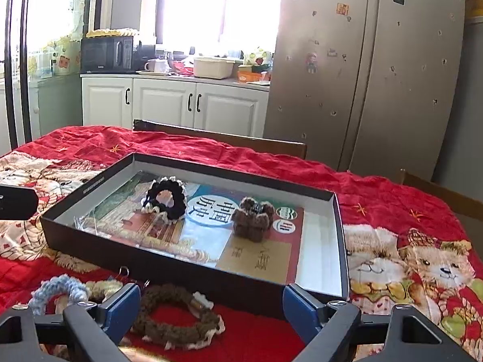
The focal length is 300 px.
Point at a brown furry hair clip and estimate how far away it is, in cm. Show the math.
Pixel: (254, 218)
Edges: (233, 212), (270, 225)
Apparent span = √((270 - 233)² + (225 - 212)²) = 39 px
Actual span ≈ 4.5 cm
Depth = focal length × actual span / apparent span = 300 × 4.5 / 39 = 34.6 cm
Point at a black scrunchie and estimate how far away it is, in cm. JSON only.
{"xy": [150, 204], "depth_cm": 35.0}
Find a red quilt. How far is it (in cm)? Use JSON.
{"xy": [401, 233], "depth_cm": 39.3}
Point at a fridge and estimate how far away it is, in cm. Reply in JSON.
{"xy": [370, 36], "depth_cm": 102.7}
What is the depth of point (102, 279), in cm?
27.9
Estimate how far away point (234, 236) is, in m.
0.35
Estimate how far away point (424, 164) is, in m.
1.21
